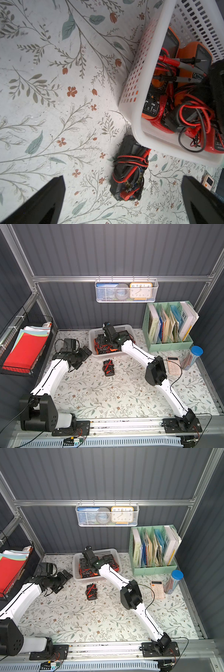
* **lateral correction for the basket at (147, 64):** right by 3.3 cm
* **the basket at (147, 64) forward offset from fingertips along the approach axis:** 10.2 cm
* **vertical error from the tool axis to the basket at (147, 64), wrist view:** up by 6.7 cm
